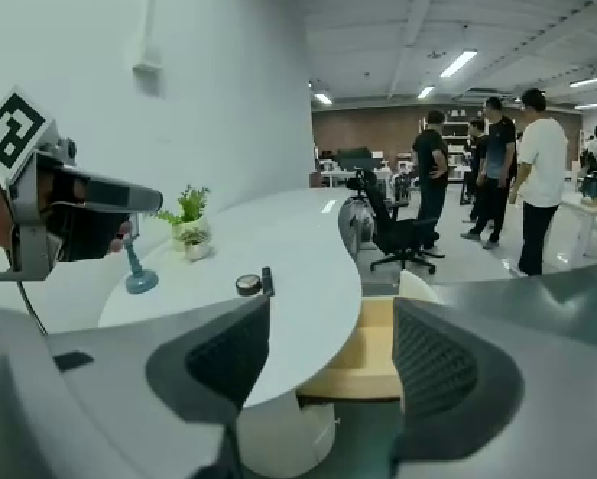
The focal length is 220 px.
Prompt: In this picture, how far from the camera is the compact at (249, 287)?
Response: 0.411 metres

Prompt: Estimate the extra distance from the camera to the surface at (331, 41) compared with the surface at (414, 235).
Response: 0.484 metres

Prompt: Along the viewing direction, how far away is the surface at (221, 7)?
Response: 0.674 metres

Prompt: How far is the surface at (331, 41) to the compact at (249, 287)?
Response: 3.466 metres

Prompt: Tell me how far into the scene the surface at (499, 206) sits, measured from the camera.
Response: 1.931 metres

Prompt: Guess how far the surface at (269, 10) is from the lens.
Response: 1.047 metres

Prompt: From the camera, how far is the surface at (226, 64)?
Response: 0.825 metres

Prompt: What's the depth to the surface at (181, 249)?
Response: 0.610 metres

